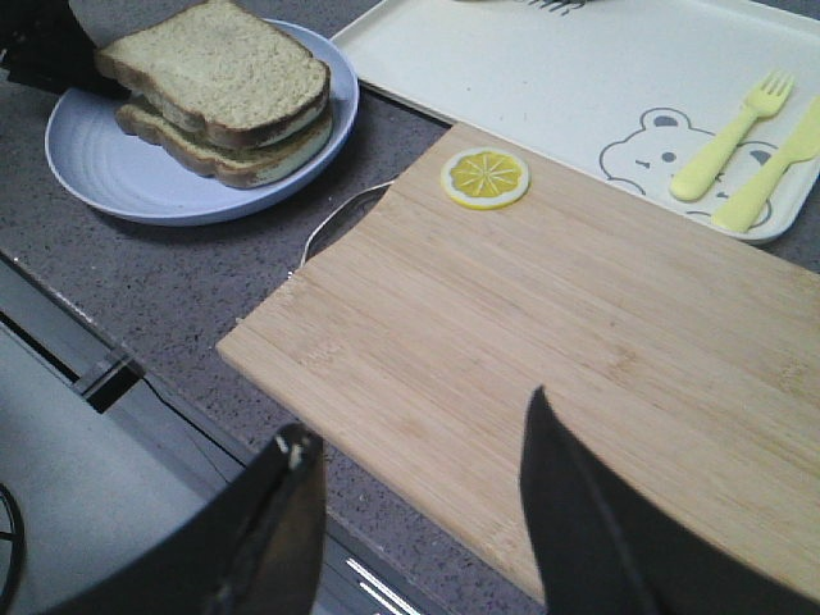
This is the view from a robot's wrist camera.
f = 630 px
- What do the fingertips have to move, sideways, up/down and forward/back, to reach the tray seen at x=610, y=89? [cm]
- Right: 15.3 cm, up: 4.6 cm and forward: 42.1 cm
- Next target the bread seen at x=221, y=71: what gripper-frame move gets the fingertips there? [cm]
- Left: 13.4 cm, up: 6.0 cm and forward: 36.8 cm
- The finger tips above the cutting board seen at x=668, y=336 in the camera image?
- No
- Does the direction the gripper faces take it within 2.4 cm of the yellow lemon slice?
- No
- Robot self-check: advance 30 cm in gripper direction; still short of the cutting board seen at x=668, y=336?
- No
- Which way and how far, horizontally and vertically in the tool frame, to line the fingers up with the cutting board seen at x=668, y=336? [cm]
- Right: 13.6 cm and down: 7.1 cm
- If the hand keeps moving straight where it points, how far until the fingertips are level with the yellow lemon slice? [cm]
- Roughly 31.9 cm
